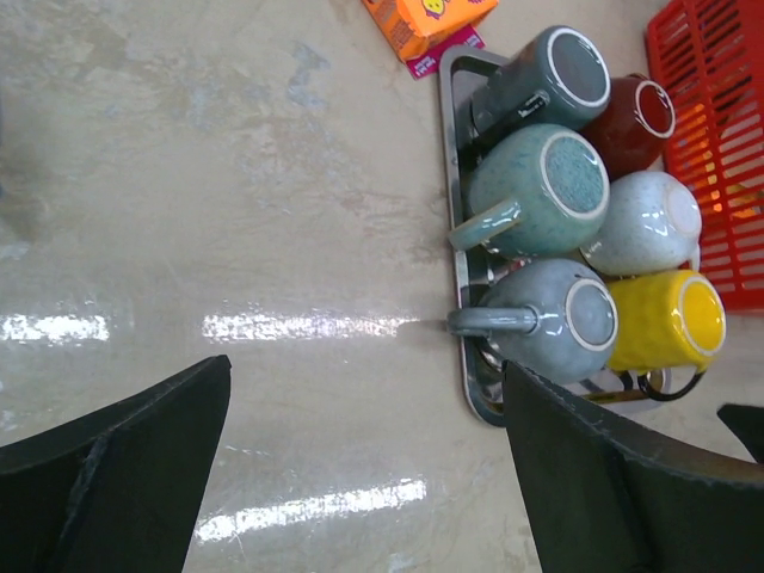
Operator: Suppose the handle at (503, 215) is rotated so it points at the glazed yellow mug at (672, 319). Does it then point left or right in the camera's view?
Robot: Right
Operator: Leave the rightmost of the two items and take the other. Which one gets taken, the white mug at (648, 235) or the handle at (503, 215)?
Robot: The handle
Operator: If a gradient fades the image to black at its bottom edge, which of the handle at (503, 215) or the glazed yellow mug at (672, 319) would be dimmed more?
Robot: The glazed yellow mug
